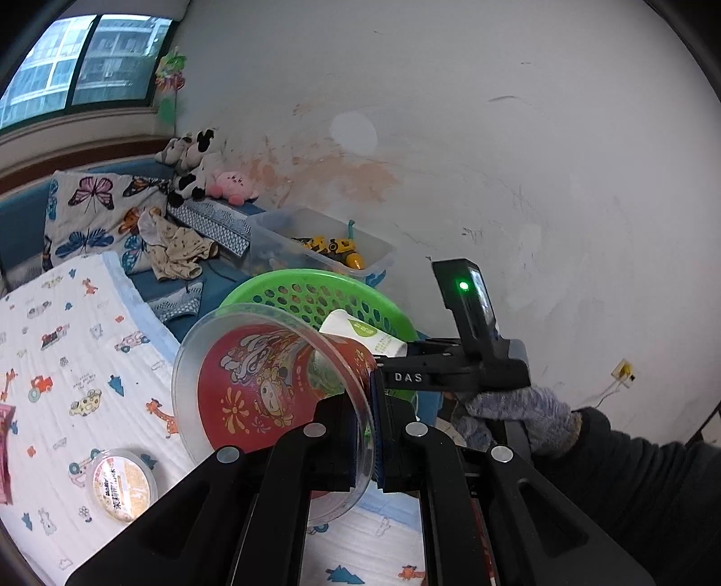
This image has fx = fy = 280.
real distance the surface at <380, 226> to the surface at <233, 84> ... 1.028 m
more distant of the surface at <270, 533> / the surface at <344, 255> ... The surface at <344, 255>
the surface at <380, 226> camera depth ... 0.952 m
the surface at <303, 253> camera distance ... 0.736 m
